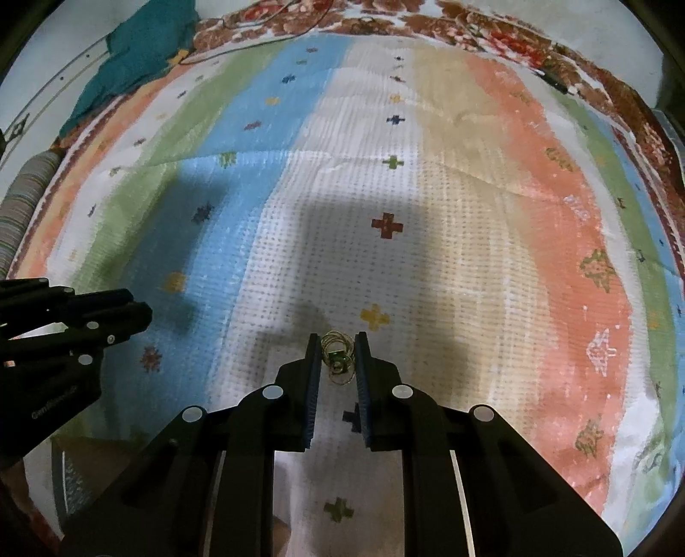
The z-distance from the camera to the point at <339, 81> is 9.9 inches.
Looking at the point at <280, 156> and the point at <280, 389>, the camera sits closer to the point at <280, 389>.
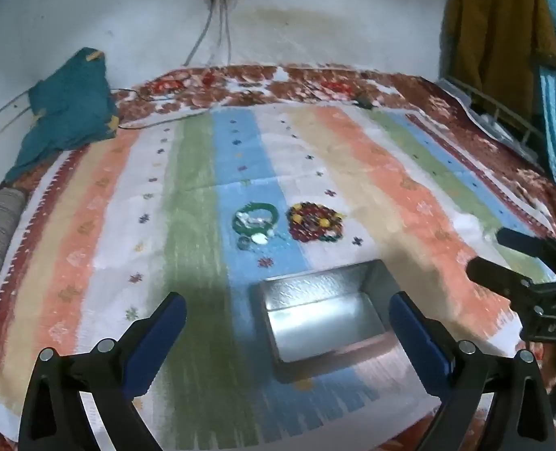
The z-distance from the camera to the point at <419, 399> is 6.2 inches.
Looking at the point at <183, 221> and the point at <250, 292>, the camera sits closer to the point at <250, 292>.
